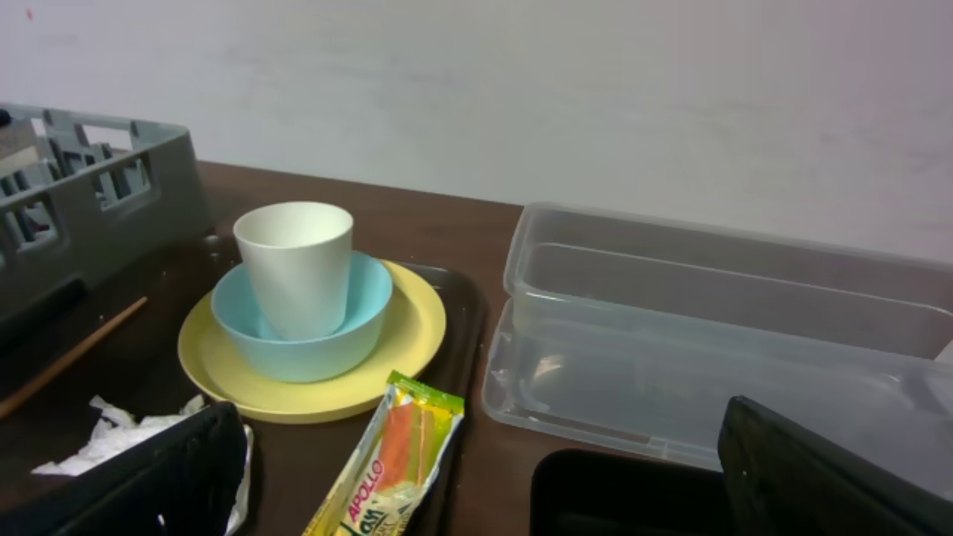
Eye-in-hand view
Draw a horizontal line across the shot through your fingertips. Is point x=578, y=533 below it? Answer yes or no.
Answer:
yes
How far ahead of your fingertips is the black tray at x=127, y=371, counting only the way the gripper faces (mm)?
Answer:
roughly 187 mm
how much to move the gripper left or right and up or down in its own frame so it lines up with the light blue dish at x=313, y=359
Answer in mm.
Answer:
99 mm left, 104 mm down
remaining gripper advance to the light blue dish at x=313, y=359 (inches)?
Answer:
roughly 6.8 in
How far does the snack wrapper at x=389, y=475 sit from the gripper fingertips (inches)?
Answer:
roughly 7.0 in
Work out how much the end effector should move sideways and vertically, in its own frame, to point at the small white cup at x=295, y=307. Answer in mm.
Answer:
116 mm left, 84 mm down
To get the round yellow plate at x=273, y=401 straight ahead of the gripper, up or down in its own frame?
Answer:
down
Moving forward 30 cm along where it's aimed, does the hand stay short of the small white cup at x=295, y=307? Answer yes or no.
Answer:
no
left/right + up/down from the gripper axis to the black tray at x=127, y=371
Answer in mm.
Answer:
230 mm left, 125 mm down
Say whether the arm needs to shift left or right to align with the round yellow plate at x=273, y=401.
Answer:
left
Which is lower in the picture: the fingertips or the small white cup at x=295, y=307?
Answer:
the fingertips
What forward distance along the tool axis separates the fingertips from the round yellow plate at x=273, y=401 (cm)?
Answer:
roughly 16.7 cm
